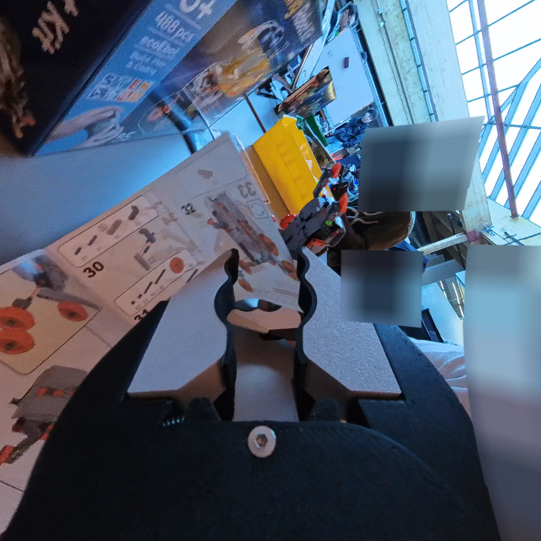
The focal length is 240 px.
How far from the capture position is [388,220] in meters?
1.162

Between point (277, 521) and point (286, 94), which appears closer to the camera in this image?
point (277, 521)

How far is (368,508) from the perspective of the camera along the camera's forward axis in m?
0.042

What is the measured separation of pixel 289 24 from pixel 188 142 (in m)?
0.200

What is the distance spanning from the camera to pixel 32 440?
12.5cm

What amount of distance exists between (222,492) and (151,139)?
1.158 feet

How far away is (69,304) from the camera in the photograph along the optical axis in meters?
0.153

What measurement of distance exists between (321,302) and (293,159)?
59.5cm

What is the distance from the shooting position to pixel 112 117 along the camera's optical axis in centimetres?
19.5

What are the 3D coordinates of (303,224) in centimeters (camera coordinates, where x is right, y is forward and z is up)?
(5.3, 38.8, 7.5)

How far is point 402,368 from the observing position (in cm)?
6.8

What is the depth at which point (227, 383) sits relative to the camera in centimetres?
7.8

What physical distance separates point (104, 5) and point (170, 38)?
1.59 inches

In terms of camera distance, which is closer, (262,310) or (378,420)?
(378,420)

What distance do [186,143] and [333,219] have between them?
0.244 m

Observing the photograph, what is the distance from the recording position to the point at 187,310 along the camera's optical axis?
3.51 inches

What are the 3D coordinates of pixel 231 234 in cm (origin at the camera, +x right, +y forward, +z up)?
(-2.7, 16.8, 2.6)

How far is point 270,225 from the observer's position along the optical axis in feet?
0.482

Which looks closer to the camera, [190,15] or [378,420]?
[378,420]

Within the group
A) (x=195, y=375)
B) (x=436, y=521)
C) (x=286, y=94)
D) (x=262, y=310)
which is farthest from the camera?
(x=286, y=94)

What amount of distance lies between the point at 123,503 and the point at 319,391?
49 millimetres

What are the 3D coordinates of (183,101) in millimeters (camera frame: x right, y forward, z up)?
(-89, 249, 174)

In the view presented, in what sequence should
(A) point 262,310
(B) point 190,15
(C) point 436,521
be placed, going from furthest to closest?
(A) point 262,310 > (B) point 190,15 > (C) point 436,521
